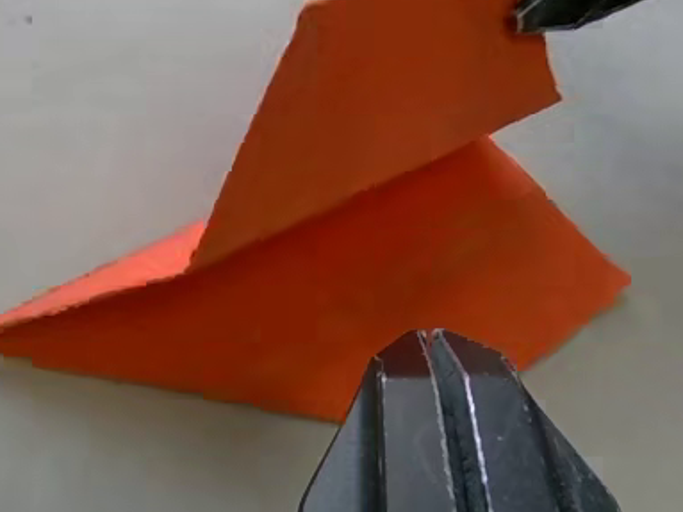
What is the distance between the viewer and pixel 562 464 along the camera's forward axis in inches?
2.59

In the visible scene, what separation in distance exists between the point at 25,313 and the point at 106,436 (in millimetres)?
30

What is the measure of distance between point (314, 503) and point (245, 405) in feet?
0.257

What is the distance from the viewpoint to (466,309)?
0.176 meters

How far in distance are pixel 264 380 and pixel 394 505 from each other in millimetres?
89

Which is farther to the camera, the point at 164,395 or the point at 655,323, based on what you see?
the point at 655,323

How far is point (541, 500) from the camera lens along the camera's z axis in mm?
61

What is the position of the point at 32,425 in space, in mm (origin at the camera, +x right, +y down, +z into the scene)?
(-59, 33, 134)

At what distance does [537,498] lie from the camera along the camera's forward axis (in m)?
0.061

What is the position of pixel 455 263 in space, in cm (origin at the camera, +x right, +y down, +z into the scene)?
(3.0, 0.2, 18.3)

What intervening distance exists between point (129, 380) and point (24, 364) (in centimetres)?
2.1

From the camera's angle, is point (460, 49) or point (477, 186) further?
point (477, 186)

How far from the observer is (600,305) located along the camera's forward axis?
18.6 cm

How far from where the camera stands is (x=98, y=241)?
0.163m

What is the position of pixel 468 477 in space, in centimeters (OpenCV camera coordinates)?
(1.2, 2.1, 6.3)

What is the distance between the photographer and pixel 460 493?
0.203 ft

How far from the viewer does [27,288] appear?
152 mm

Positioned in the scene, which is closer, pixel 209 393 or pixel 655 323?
pixel 209 393

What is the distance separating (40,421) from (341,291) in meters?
0.070

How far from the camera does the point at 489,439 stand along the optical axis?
0.066 metres

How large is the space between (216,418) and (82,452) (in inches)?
1.01
